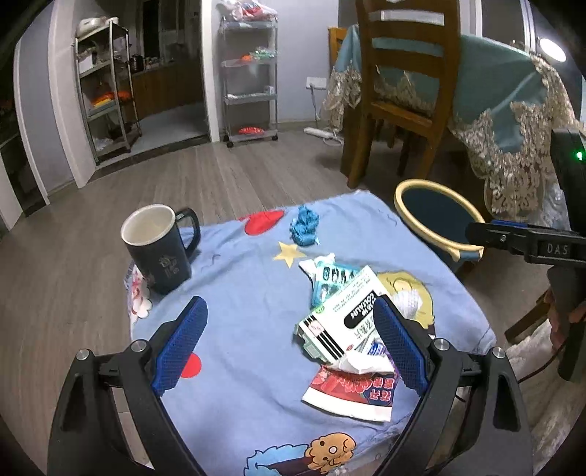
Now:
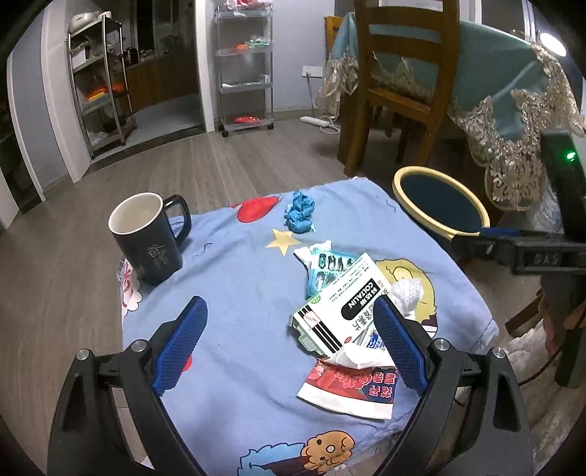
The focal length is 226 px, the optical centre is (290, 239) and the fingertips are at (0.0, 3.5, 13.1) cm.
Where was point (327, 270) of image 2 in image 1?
[331, 282]
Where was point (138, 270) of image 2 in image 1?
[149, 278]
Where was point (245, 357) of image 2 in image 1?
[251, 363]
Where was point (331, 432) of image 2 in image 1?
[333, 434]
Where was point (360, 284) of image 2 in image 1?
[362, 295]
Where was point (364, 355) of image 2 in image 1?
[365, 361]
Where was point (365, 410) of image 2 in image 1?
[366, 413]
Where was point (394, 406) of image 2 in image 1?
[393, 409]
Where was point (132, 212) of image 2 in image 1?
[145, 224]
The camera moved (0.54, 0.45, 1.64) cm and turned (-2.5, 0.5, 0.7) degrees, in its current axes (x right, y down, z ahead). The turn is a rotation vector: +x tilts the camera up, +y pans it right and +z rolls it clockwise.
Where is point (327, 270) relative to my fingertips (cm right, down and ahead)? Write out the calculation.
Match in image 1: (331, 282)
Lens distortion: small
Without the rotation = (331, 282) rotated by (2.5, -0.5, -0.7) degrees = (329, 271)
Shift in x = 329 - 327 = 2 px, too small to triangulate
Depth ≈ 28.7 cm
Right of the camera = (x - centre x) · depth / focal length = (327 - 290) · 28.7 / 226 = 4.7 cm
Down from the camera = (y - centre y) · depth / focal length = (270 - 239) · 28.7 / 226 = 3.9 cm
From the fingertips = (right, down, depth) - fingertips = (4.7, 3.9, 28.7) - (0.0, 3.5, 13.1) = (4.7, 0.4, 15.6) cm
Between the fingers? no
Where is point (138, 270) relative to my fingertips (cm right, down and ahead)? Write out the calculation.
Match in image 1: (149, 278)
Lens distortion: too large to triangulate
Depth ≈ 25.5 cm
Right of the camera ≈ -20.6 cm
Down from the camera ≈ 4.1 cm
From the fingertips = (right, down, depth) - fingertips = (-20.6, 4.1, 25.5) - (0.0, 3.5, 13.1) = (-20.6, 0.6, 12.4) cm
Between the fingers? no
